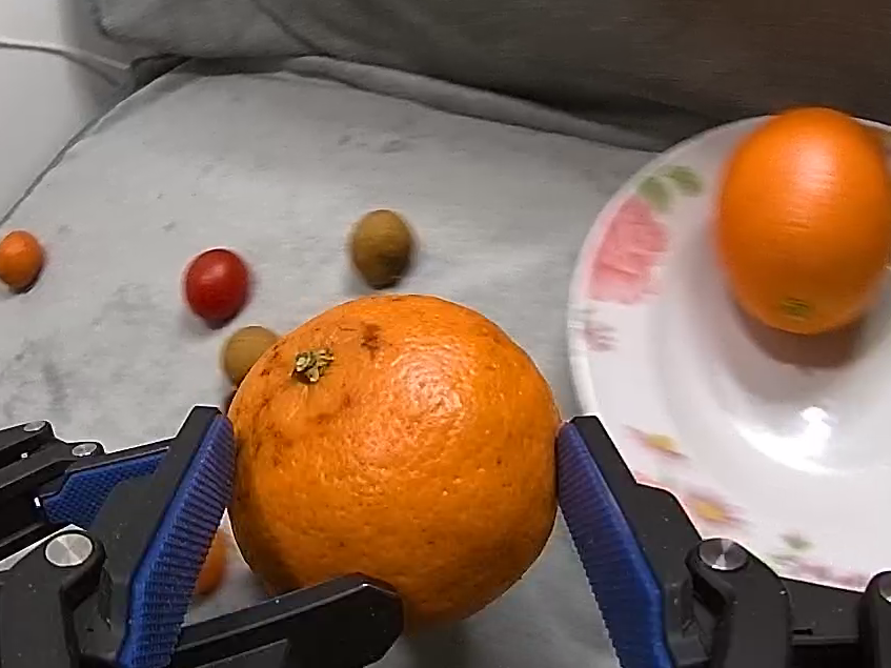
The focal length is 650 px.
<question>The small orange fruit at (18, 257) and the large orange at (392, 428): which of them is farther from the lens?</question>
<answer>the small orange fruit</answer>
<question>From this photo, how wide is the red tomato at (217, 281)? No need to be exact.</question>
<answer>3 cm</answer>
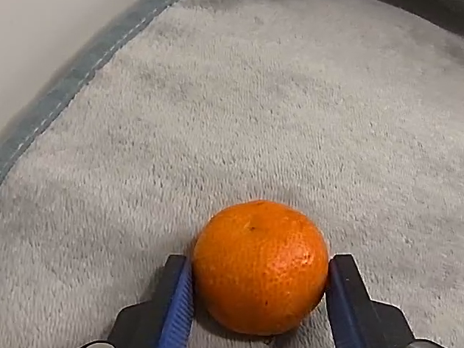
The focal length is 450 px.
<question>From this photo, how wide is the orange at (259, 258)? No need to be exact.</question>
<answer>3 cm</answer>
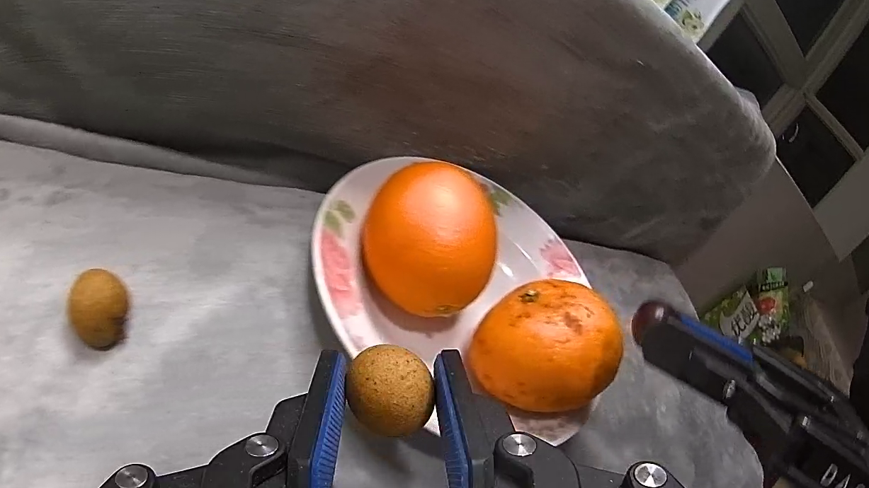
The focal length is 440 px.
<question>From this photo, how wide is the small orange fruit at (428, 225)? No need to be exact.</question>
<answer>6 cm</answer>
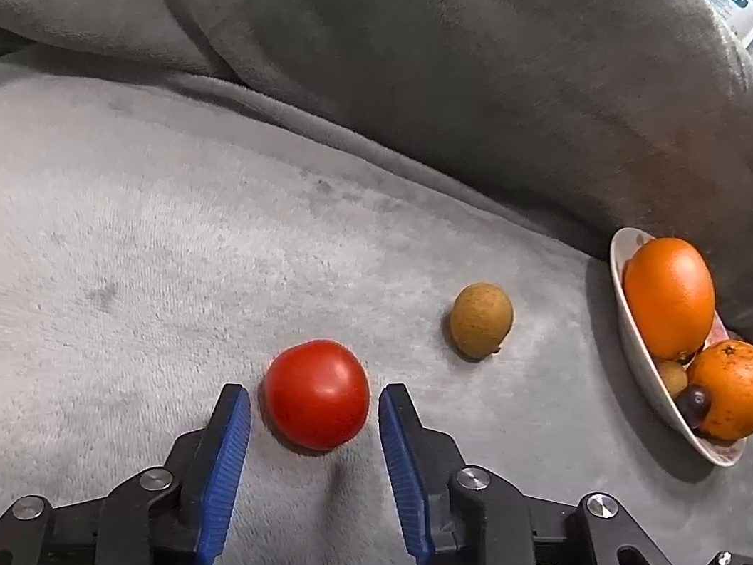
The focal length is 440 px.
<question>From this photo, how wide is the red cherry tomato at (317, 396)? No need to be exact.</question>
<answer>3 cm</answer>
